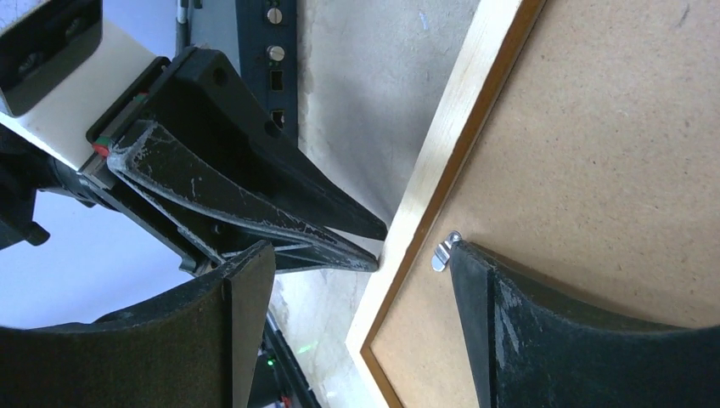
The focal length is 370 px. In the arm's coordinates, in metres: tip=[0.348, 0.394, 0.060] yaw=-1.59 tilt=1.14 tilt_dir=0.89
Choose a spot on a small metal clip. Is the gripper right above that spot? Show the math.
Small metal clip: pixel (441, 257)
Going straight down, the gripper lands at: (424, 233)
Offset right in the image ~ 0.008 m
Offset up in the image ~ -0.010 m
Image right, in the arm's axes = (cos(yaw), sin(yaw)) = (cos(-1.59), sin(-1.59)) = (-0.019, -1.000)
Image up, in the arm's axes = (-sin(yaw), cos(yaw)) = (1.000, -0.019)
Move = offset right * image right + offset up * image up = 0.008 * (-0.019, -1.000) + (-0.010) * (1.000, -0.019) = (-0.010, -0.008) m
New position = tip + move = (0.348, 0.394) + (-0.010, -0.008) = (0.338, 0.386) m
Distance to move = sqrt((-0.010)**2 + (-0.008)**2) = 0.013 m
Lined up (within 0.02 m)? 0.013 < 0.02, so yes
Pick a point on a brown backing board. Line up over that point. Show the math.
Brown backing board: pixel (583, 195)
Going straight down, the gripper lands at: (424, 233)
Offset right in the image ~ 0.064 m
Offset up in the image ~ 0.031 m
Image right, in the arm's axes = (cos(yaw), sin(yaw)) = (cos(-1.59), sin(-1.59)) = (-0.019, -1.000)
Image up, in the arm's axes = (-sin(yaw), cos(yaw)) = (1.000, -0.019)
Move = offset right * image right + offset up * image up = 0.064 * (-0.019, -1.000) + 0.031 * (1.000, -0.019) = (0.030, -0.065) m
New position = tip + move = (0.348, 0.394) + (0.030, -0.065) = (0.378, 0.329) m
Distance to move = sqrt(0.030**2 + (-0.065)**2) = 0.072 m
Lined up already (within 0.02 m)? 0.072 >= 0.02, so no
